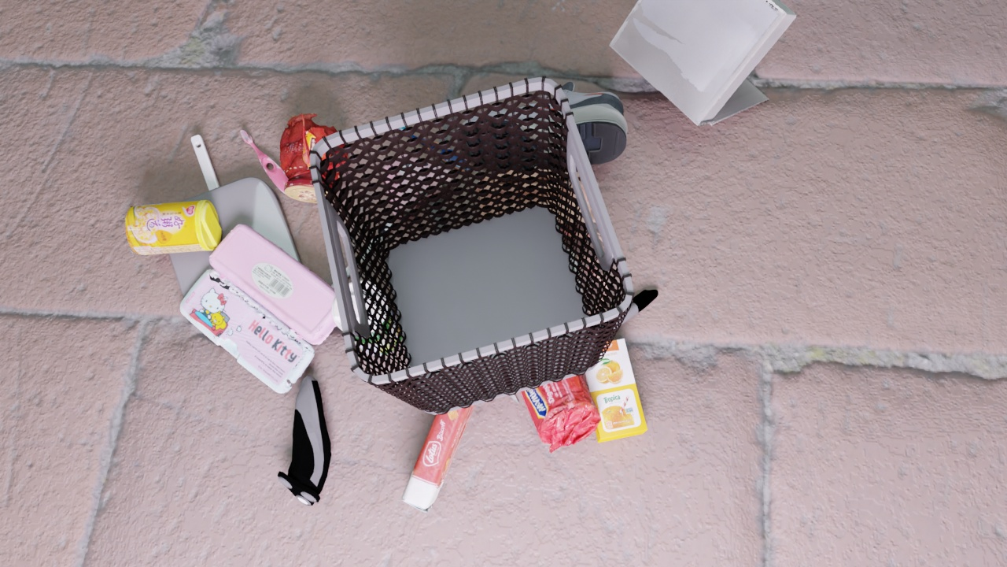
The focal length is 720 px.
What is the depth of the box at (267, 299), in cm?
94.3
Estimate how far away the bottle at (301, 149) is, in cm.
99.4
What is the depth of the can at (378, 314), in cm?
90.2
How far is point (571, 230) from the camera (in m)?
0.909
